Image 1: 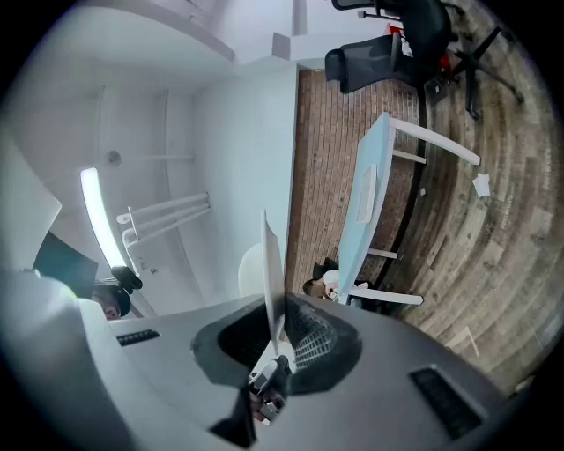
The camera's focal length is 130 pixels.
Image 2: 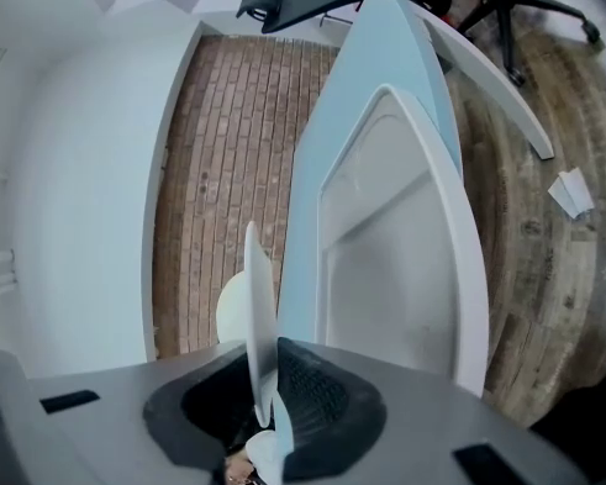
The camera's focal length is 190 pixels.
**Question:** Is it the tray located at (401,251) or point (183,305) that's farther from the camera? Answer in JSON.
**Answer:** {"result": "point (183,305)"}

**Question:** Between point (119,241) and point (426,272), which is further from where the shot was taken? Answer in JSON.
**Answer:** {"result": "point (119,241)"}

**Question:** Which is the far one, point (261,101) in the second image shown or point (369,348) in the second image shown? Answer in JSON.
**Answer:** {"result": "point (261,101) in the second image shown"}

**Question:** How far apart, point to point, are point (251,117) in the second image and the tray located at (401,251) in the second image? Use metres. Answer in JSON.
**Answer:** {"result_m": 1.05}

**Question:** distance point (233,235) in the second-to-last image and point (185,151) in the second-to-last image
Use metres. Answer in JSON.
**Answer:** {"result_m": 1.56}

